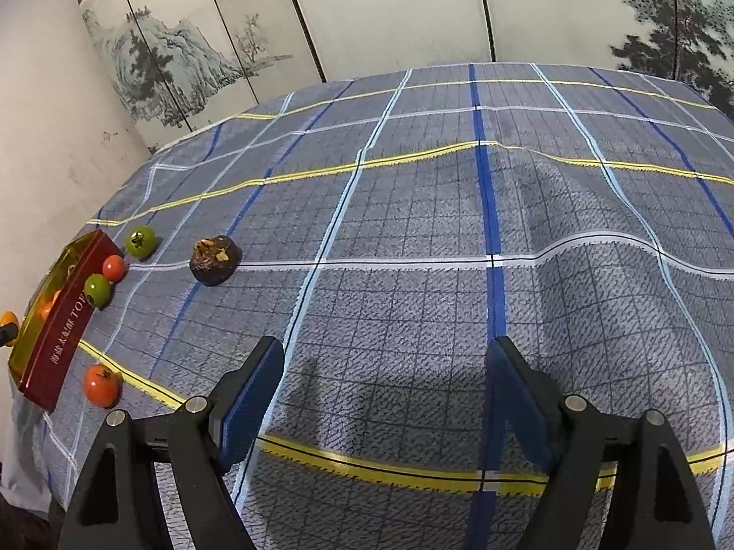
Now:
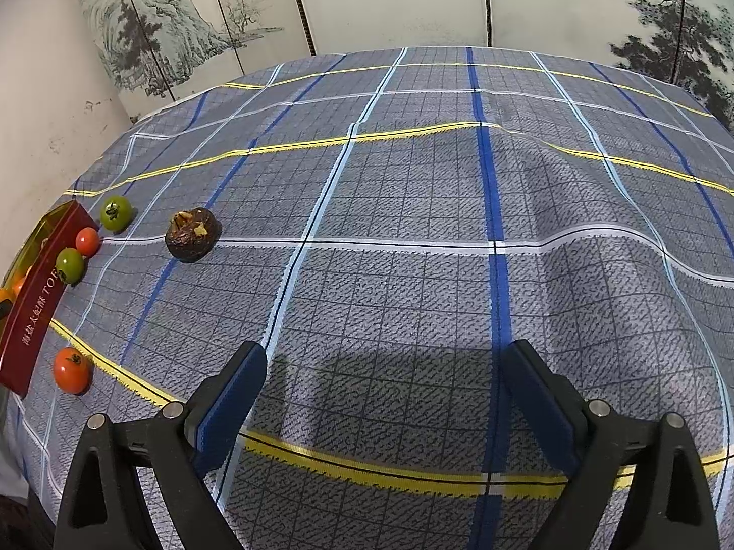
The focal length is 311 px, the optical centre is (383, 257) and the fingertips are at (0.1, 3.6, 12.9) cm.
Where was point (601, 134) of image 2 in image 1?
[599, 141]
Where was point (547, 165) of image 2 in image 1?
[542, 180]
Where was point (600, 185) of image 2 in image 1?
[593, 193]
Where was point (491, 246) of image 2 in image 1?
[489, 260]
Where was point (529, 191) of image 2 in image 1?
[525, 206]
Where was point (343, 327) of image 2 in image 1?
[350, 340]
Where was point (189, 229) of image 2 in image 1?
[212, 256]
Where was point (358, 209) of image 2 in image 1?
[366, 231]
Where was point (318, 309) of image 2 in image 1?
[329, 324]
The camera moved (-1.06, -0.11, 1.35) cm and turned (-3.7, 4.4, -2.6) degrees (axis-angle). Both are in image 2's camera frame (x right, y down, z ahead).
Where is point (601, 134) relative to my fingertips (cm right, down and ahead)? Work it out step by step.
Same point in image 1: (599, 141)
Lens distortion: too large to triangulate
Estimated depth ≈ 20.5 cm
Right of the camera ≈ 18.9 cm
Down from the camera ≈ -10.6 cm
Offset = (right, down, depth) - fingertips = (18.9, -10.6, 20.5) - (0.1, 3.6, 12.9) = (18.8, -14.2, 7.6) cm
Would the fingertips close on that exact spot? no
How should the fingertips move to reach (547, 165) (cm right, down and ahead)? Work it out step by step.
Same point in image 1: (542, 180)
Lens distortion: too large to triangulate
Estimated depth ≈ 15.9 cm
Right of the camera ≈ 9.7 cm
Down from the camera ≈ -5.4 cm
Offset = (right, down, depth) - fingertips = (9.7, -5.4, 15.9) - (0.1, 3.6, 12.9) = (9.6, -9.0, 3.0) cm
Would the fingertips close on that exact spot? no
